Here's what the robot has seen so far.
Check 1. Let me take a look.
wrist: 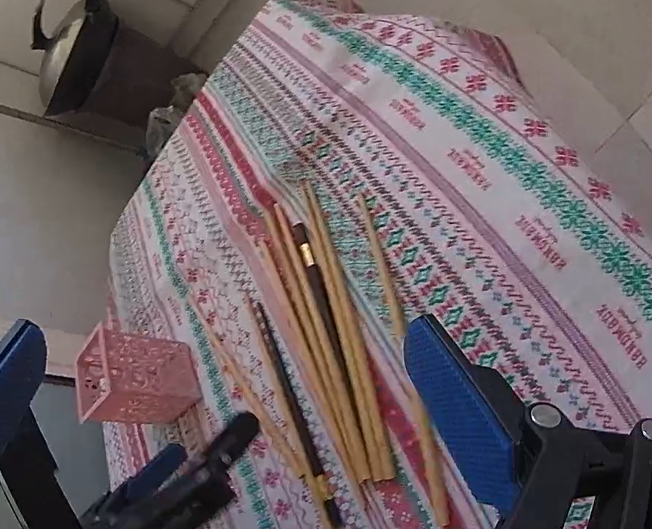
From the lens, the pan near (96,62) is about 79.8 centimetres away.
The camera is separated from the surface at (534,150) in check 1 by 24.2 centimetres.
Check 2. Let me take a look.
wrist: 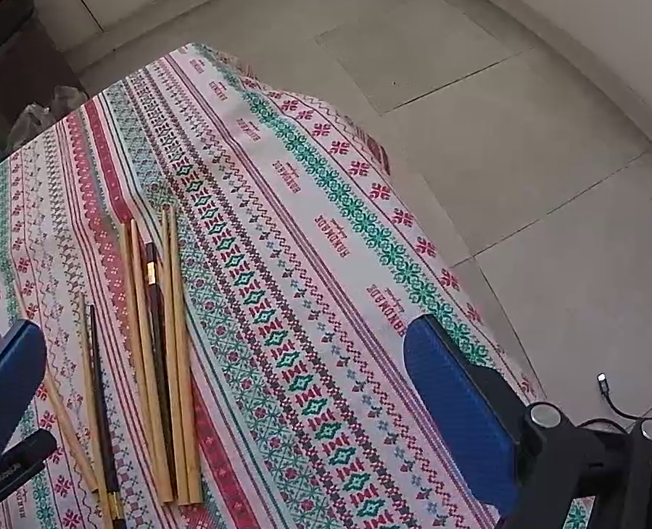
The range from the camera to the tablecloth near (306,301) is 29.6 centimetres.
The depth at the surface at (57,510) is 25.0 centimetres.
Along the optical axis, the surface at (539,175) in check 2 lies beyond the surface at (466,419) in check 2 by 50.6 centimetres.
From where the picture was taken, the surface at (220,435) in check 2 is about 26.3 centimetres away.
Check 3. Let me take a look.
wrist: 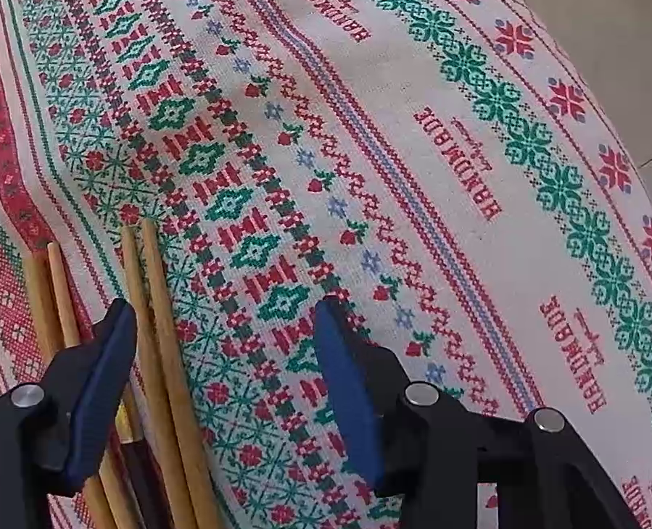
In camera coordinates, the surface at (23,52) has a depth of 14.7 centimetres.
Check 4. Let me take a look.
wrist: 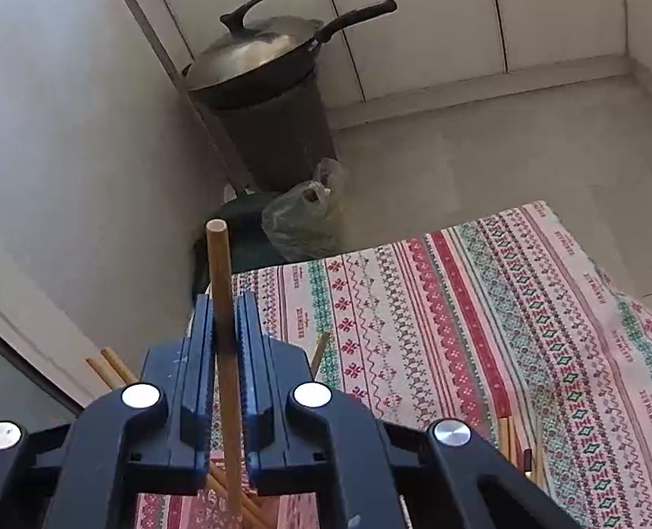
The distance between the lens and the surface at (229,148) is 101.0 centimetres.
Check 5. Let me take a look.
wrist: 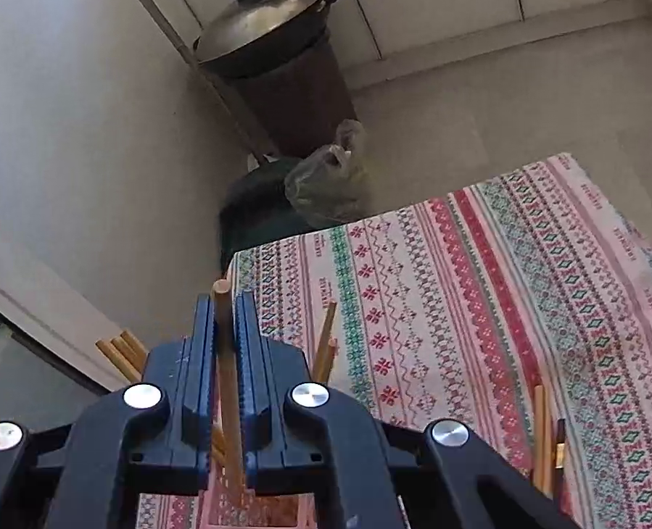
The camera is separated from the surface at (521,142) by 85.7 centimetres.
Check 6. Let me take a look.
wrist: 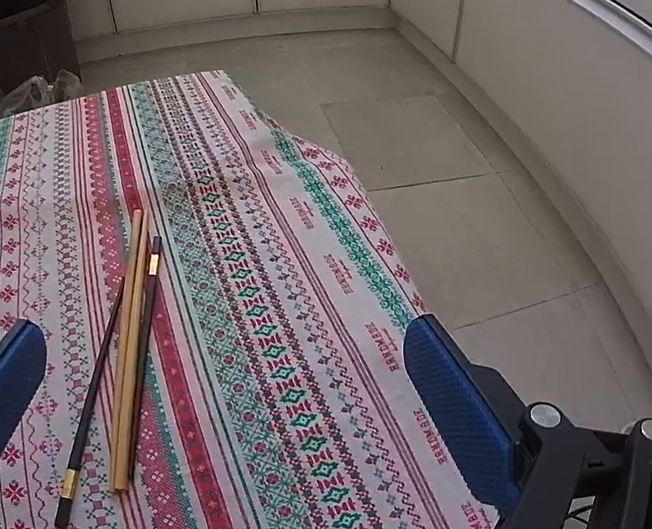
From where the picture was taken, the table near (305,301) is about 32.9 centimetres away.
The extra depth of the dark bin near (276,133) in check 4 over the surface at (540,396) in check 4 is 55.2 centimetres.
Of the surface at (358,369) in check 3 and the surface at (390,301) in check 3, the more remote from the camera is the surface at (390,301) in check 3.
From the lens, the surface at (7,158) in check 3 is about 13.9 centimetres away.
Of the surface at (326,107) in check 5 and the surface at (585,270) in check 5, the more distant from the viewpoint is the surface at (326,107) in check 5.
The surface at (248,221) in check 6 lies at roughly 37.4 centimetres from the camera.
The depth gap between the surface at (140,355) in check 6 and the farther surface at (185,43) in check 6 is 83.1 centimetres.
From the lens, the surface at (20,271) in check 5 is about 37.1 centimetres away.
